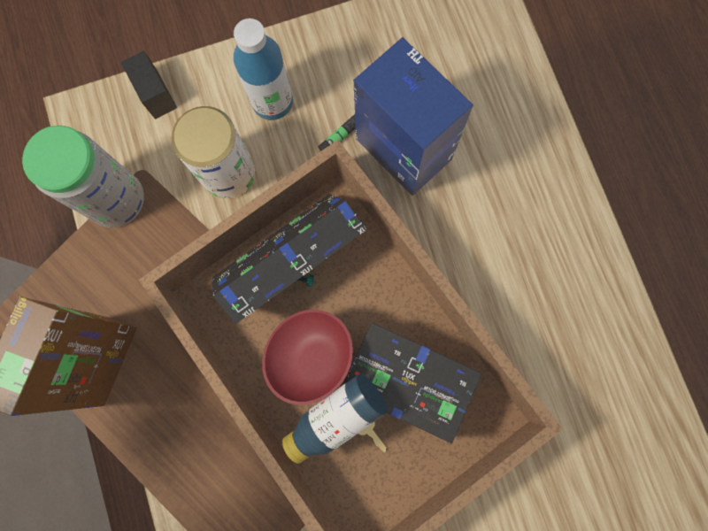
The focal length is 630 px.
Prompt: Range to the box at [58, 357]? Report lengths in centimetres.
Response: 56.7

Prompt: Would you say the bottle at [262, 71] or pixel [625, 116] is farther from the camera?
Response: pixel [625, 116]

Prompt: Say how far the bowl at [307, 357] is from the box at [58, 357]. Report lengths in centimetres.
Response: 23.8

Prompt: camera to the bowl at [307, 357] distance pls
Report lengths in centimetres.
Response: 66.1

Prompt: what's the real distance the can at [213, 151] to the bottle at [262, 71]
Report lengths in centimetres.
Response: 10.2

